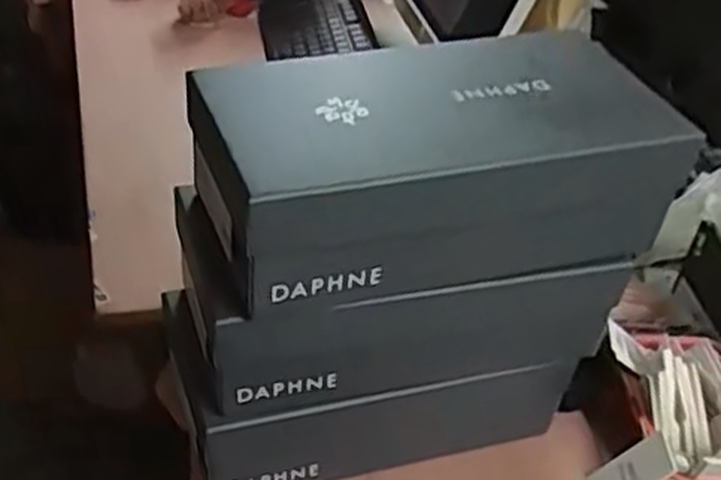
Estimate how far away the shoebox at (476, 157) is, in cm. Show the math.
Edge pixels: (198, 197), (698, 127)
Real size ≈ 34.6 cm
Apparent size = sqrt((698 - 198)^2 + (197 - 127)^2) = 505 px
Focal length ≈ 880 px
Distance = focal length * real size / apparent size = 880 * 34.6 / 505 = 60.3 cm
